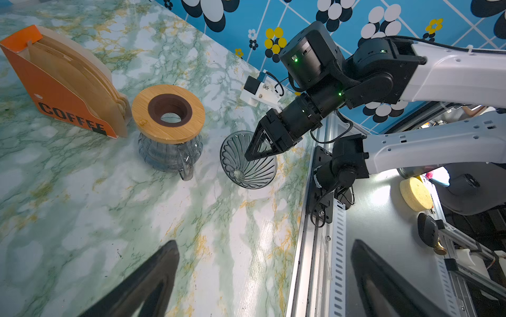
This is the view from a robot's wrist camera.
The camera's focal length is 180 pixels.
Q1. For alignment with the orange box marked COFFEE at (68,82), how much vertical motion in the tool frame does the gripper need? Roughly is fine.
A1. 5 centimeters up

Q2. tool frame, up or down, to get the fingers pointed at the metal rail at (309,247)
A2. down

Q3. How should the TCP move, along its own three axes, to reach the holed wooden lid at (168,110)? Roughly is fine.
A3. 15 centimeters left, 1 centimeter up, 22 centimeters forward

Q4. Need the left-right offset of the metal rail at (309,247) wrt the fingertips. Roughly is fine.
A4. 10 centimeters right

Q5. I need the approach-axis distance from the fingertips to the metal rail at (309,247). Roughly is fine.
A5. 19 centimeters

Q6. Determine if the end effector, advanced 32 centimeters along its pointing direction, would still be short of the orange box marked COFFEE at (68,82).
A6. no

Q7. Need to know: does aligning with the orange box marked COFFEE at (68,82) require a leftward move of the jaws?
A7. yes

